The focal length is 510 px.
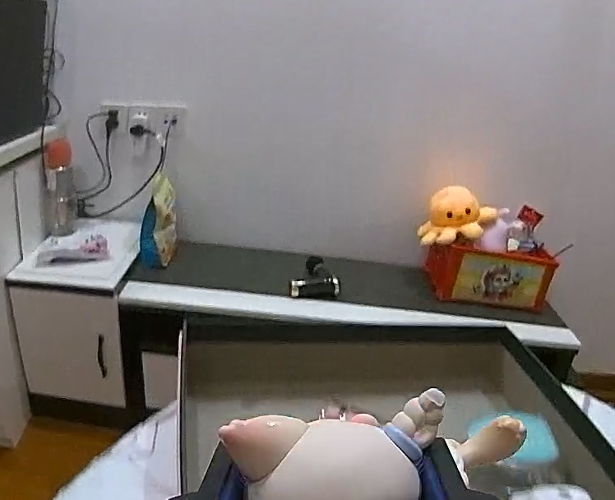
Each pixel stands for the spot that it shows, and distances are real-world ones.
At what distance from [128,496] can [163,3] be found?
1267 mm

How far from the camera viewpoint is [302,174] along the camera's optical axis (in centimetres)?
139.1

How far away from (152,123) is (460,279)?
92.3 cm

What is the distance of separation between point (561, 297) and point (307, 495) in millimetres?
1687

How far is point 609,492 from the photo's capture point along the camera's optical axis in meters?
0.269

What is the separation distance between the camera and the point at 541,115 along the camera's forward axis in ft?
4.379

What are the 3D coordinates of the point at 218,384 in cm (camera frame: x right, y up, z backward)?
(-6.9, -10.1, -37.4)

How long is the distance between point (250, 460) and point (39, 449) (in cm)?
131.3

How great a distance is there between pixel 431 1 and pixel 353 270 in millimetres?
778

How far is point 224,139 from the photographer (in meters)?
1.351

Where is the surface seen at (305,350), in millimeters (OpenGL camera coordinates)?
(-2, -78, -388)

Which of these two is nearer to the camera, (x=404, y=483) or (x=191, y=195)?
(x=404, y=483)

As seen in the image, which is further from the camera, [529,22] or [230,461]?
[529,22]

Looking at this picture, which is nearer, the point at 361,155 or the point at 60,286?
the point at 60,286

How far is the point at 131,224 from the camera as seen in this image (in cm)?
138.3

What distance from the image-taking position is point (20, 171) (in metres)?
1.092

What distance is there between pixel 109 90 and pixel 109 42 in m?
0.136

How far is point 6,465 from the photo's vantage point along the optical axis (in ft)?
3.397

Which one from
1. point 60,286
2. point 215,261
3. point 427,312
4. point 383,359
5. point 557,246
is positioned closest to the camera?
point 383,359

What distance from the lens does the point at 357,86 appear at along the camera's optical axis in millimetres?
1308

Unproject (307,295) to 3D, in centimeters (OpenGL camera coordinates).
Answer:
(-0.1, -10.7, -119.8)

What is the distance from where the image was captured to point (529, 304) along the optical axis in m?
1.304

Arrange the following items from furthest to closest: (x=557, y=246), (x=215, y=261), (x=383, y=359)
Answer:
(x=557, y=246)
(x=215, y=261)
(x=383, y=359)
